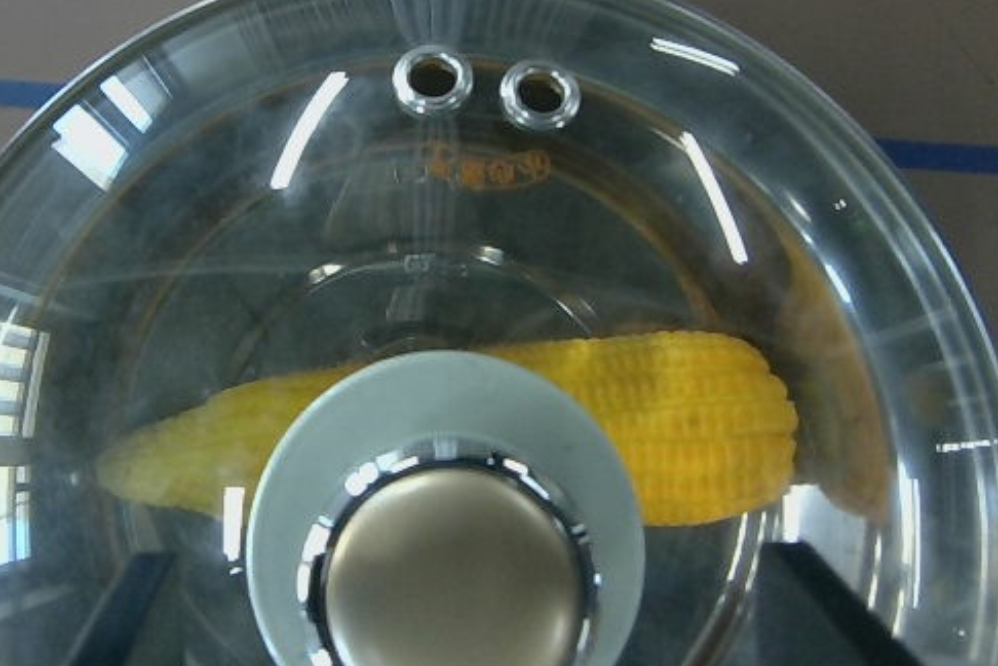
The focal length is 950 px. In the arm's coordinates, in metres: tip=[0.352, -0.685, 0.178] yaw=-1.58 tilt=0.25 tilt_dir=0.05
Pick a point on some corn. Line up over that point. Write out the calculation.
Corn: at (699, 420)
Where the gripper would land: (462, 566)
Offset right in the picture ≈ 0.064 m
Offset up in the picture ≈ 0.019 m
Picture right, in the arm's axes = (cos(yaw), sin(yaw)) = (cos(-1.58), sin(-1.58)) = (-0.009, -1.000)
Picture up, in the arm's axes = (-sin(yaw), cos(yaw)) = (1.000, -0.009)
Move = offset right × picture right + offset up × picture up = 0.064 × (-0.009, -1.000) + 0.019 × (1.000, -0.009) = (0.018, -0.064) m
New position = tip + move = (0.352, -0.685) + (0.018, -0.064) = (0.370, -0.749) m
Distance to move = √(0.018² + (-0.064)²) = 0.066 m
Lined up before the move (within 0.02 m)? 0.066 ≥ 0.02, so no
